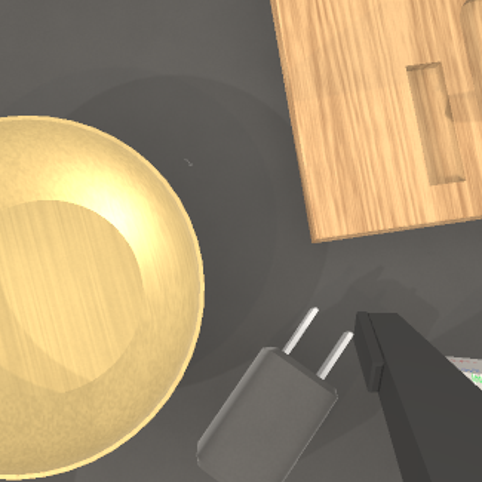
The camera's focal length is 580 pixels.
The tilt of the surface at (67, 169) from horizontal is 42 deg.
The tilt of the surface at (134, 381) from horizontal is 42 deg.
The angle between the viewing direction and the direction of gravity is 10 deg.
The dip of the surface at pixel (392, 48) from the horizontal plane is 0 deg.
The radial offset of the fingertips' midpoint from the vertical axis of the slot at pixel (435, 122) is 105 mm.
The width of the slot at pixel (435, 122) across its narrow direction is 12 mm.
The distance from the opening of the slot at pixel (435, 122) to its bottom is 5 mm.
